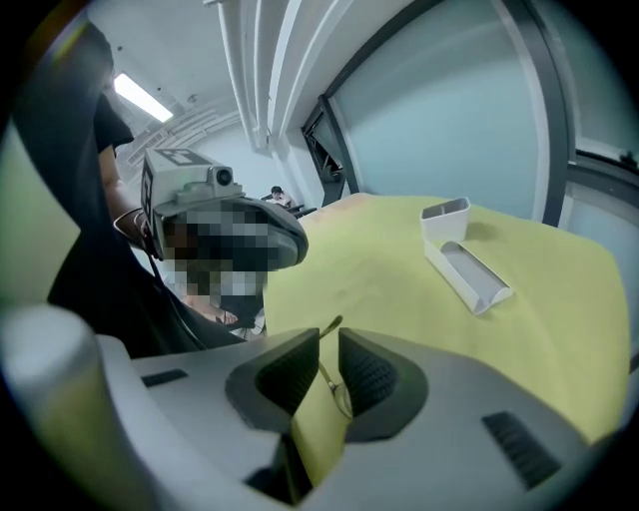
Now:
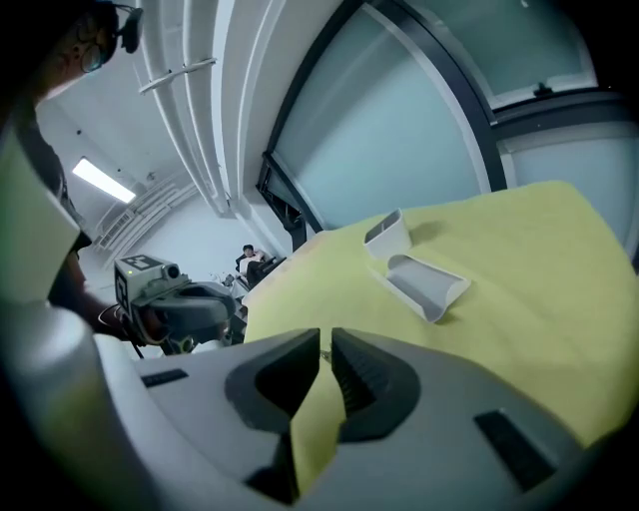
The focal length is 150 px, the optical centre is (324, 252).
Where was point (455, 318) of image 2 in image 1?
[493, 318]
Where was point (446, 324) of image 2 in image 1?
[485, 320]
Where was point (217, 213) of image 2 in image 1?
[253, 147]
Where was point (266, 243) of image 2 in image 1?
[295, 189]
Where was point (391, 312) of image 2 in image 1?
[437, 293]
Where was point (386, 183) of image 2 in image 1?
[445, 168]
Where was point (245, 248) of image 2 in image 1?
[273, 188]
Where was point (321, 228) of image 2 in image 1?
[359, 189]
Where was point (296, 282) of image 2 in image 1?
[330, 235]
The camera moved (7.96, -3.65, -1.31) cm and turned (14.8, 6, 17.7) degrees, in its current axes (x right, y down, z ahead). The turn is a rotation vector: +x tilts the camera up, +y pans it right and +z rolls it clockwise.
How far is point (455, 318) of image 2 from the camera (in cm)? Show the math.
Same point in image 1: (493, 318)
Lens distortion: too large to triangulate
Estimated depth ≈ 15.8 cm
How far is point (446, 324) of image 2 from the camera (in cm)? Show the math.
Same point in image 1: (485, 320)
Lens distortion: too large to triangulate
Estimated depth ≈ 16.1 cm
